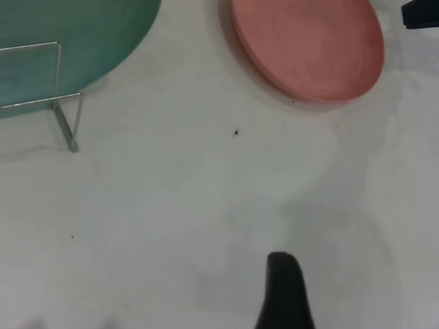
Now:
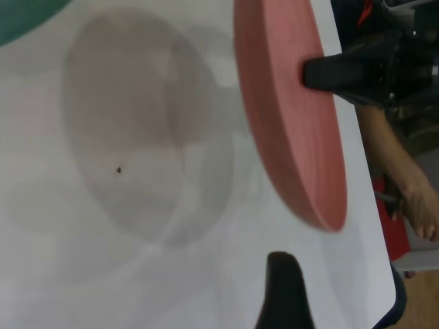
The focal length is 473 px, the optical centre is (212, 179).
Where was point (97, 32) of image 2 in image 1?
[203, 35]
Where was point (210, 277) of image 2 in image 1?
[337, 215]
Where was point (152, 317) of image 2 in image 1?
[286, 247]
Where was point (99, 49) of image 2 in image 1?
[207, 48]
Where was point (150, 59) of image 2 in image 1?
[251, 45]
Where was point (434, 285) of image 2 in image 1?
out of view
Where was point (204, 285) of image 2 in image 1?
[331, 221]
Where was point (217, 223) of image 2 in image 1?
[337, 169]
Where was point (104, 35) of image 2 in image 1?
[210, 36]
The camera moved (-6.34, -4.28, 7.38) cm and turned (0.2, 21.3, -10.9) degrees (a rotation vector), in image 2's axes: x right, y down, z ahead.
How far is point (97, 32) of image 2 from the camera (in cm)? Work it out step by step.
Match in image 1: (203, 35)
Lens distortion: small
Corrected for the turn = (203, 35) rotated by (-0.2, -21.3, 10.9) degrees = (49, 10)
Shift in x = 49 - 97 = -48 px
Pixels from centre = 49 - 212 = -163 px
Depth = (focal length * move right - pixels from centre * move ahead) / shift = (473 * (-6.34) - (-163) * 7.38) / (-48) = (-2998.82 - (-1202.94)) / (-48) = -1795.88 / (-48) = 37.4 cm
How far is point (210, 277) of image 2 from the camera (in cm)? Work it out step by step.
Match in image 1: (337, 215)
Lens distortion: small
Corrected for the turn = (337, 215) rotated by (-0.2, -21.3, 10.9) degrees = (150, 222)
Shift in x = 150 - 210 = -60 px
Pixels from centre = 150 - 212 = -62 px
Depth = (focal length * move right - pixels from centre * move ahead) / shift = (473 * (-6.34) - (-62) * 7.38) / (-60) = (-2998.82 - (-457.56)) / (-60) = -2541.26 / (-60) = 42.4 cm
